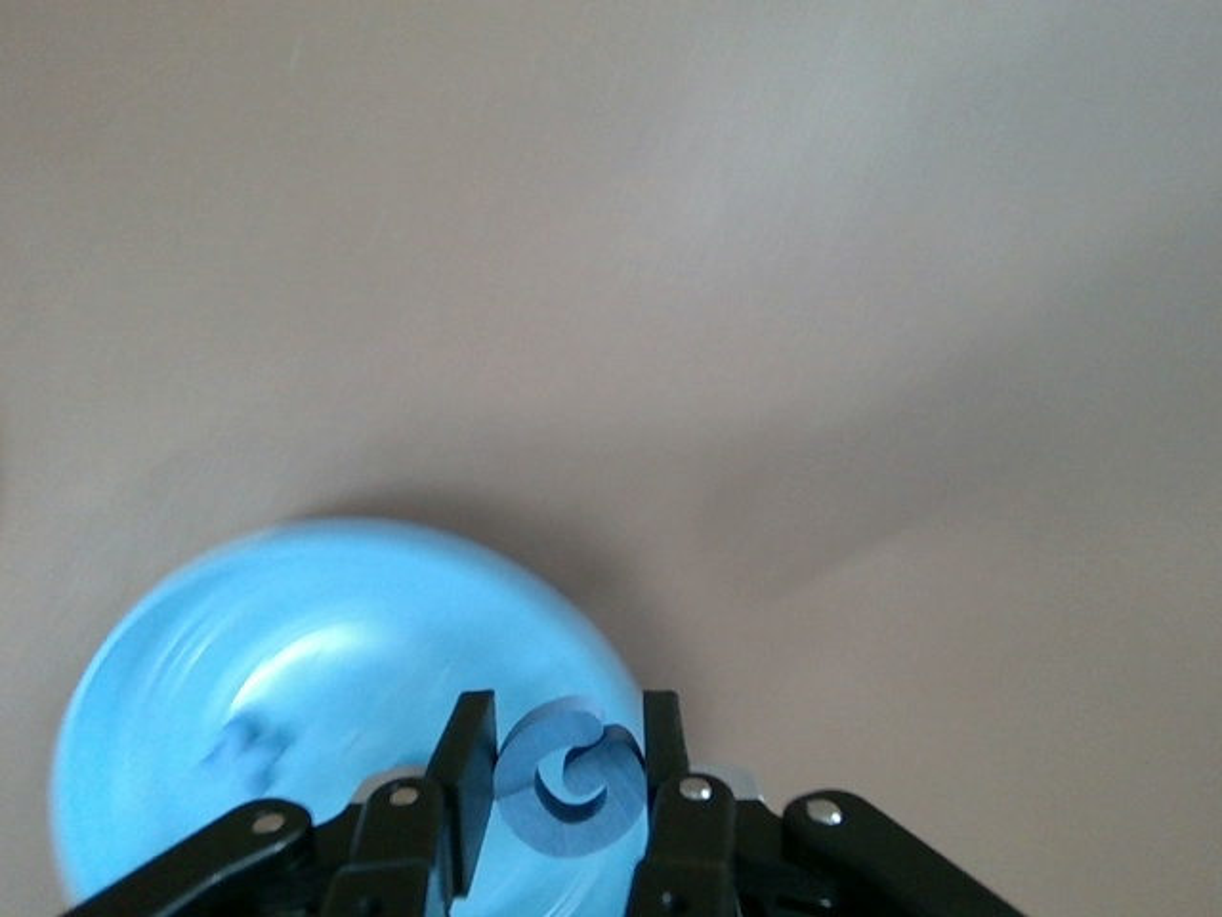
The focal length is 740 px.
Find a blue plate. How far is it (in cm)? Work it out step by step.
Pixel: (298, 663)
Edges: (57, 748), (566, 604)
Apparent size = sqrt((566 - 57)^2 + (748 - 604)^2) = 529 px
Real size: about 16.9 cm
Depth = focal length * real size / apparent size = 740 * 16.9 / 529 = 23.6 cm
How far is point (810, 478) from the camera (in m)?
0.243
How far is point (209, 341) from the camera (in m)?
0.240
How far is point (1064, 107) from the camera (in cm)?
22.3
